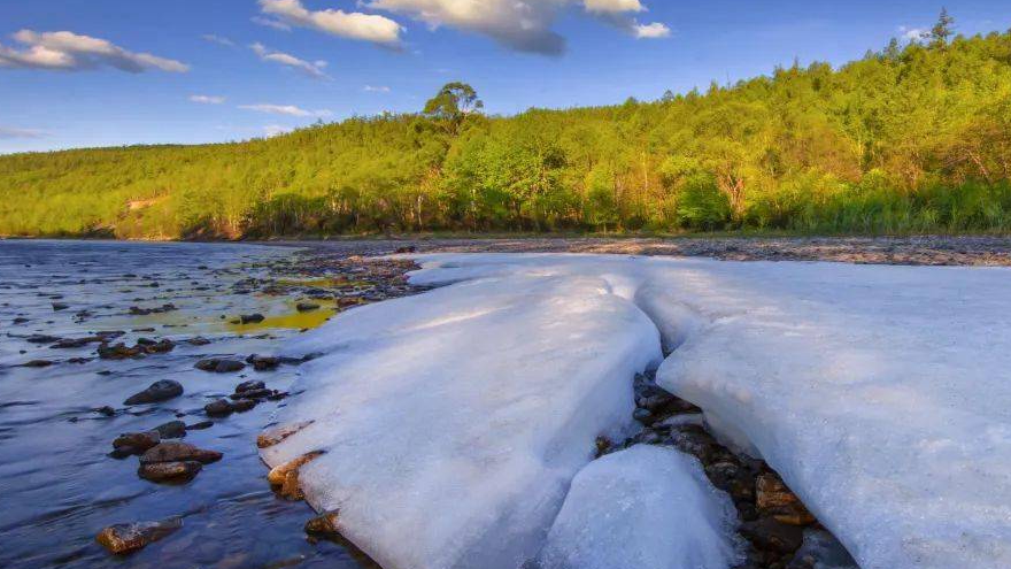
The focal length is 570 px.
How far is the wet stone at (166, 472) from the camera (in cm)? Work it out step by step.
Edge pixels: (137, 471), (202, 468)
Real span ≈ 39.0 cm
Span in pixels = √((202 − 137)² + (471 − 468)²) = 65 px
Distance from the camera = focal length × real span ÷ span in pixels = 570 × 39.0 ÷ 65 = 342.0 cm
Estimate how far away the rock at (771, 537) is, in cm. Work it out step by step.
Edge pixels: (742, 526), (802, 543)
Real span ≈ 27.2 cm
Span in pixels = √((802 − 742)² + (543 − 526)²) = 62 px
Distance from the camera = focal length × real span ÷ span in pixels = 570 × 27.2 ÷ 62 = 250.1 cm
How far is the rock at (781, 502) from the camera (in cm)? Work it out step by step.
Edge pixels: (758, 475), (807, 524)
Real span ≈ 32.7 cm
Span in pixels = √((807 − 758)² + (524 − 475)²) = 69 px
Distance from the camera = focal length × real span ÷ span in pixels = 570 × 32.7 ÷ 69 = 270.1 cm
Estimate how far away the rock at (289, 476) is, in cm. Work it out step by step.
Edge pixels: (315, 450), (293, 499)
Real span ≈ 31.1 cm
Span in pixels = √((315 − 293)² + (499 − 450)²) = 54 px
Distance from the camera = focal length × real span ÷ span in pixels = 570 × 31.1 ÷ 54 = 328.3 cm
